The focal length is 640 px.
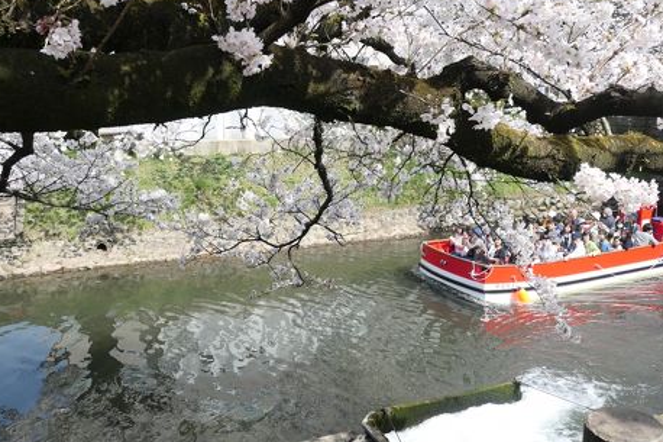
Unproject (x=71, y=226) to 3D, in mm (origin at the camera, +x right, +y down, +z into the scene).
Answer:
(-6168, 138, 15698)

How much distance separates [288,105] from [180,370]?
840 centimetres

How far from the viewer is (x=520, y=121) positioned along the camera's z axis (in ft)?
22.1

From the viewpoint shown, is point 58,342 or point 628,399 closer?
point 628,399

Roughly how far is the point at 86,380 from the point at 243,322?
3.23 meters

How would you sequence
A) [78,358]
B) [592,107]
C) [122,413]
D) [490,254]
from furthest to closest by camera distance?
[490,254]
[78,358]
[122,413]
[592,107]

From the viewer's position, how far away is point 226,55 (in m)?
2.95

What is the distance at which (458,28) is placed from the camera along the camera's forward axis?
215 inches

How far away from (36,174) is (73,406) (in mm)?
4253

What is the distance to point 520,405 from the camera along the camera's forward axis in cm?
898

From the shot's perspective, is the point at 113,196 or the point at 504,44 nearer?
the point at 504,44

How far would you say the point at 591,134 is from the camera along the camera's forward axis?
428cm

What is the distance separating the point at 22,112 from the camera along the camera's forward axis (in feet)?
8.64

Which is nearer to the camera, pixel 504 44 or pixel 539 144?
pixel 539 144

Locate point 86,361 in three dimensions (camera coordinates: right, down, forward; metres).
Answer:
(-4.11, 2.36, 11.05)

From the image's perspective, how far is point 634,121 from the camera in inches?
681

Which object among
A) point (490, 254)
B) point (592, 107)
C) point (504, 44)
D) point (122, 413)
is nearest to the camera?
point (592, 107)

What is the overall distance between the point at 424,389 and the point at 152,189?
9.62m

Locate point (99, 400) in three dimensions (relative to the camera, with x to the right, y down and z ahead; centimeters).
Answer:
(-344, 267, 976)

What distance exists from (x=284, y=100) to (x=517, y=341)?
33.7 feet

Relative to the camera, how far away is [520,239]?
7.18 m

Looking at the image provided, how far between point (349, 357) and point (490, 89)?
8.22 meters

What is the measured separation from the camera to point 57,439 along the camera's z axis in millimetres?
8647
